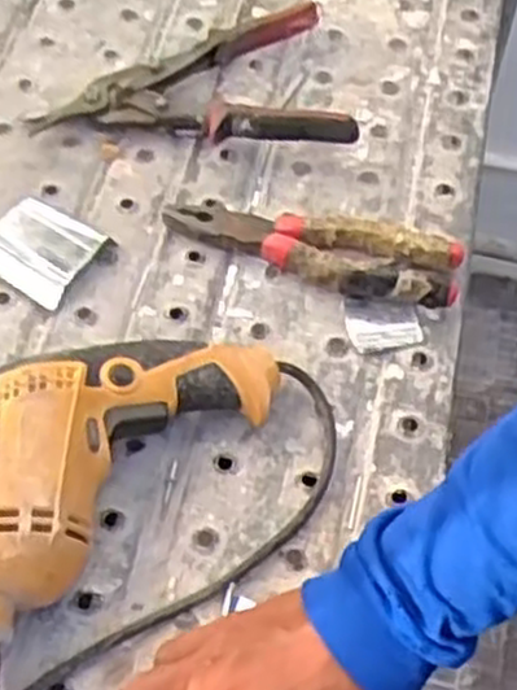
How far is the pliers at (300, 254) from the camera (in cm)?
64.4
